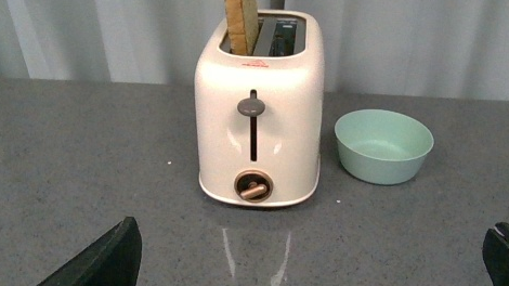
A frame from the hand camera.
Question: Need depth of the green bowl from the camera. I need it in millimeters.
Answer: 583

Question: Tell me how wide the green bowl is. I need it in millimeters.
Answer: 113

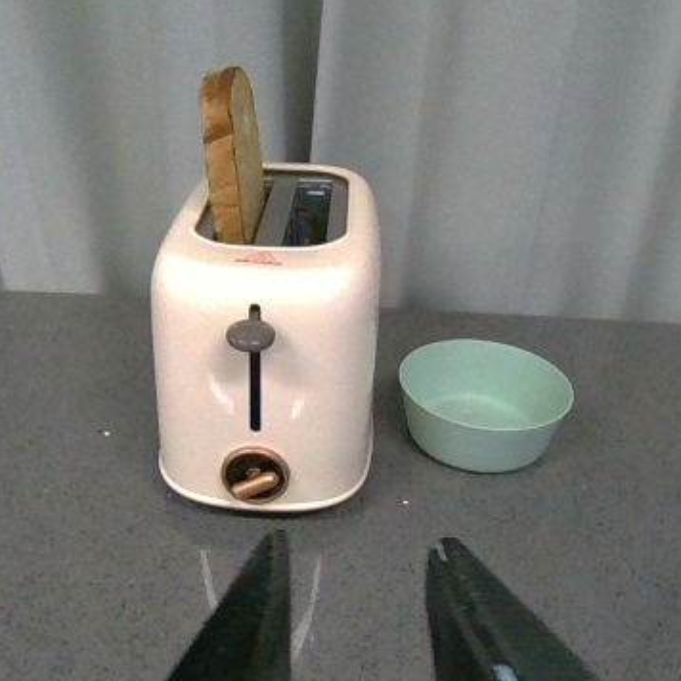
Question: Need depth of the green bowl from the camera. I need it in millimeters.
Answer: 583

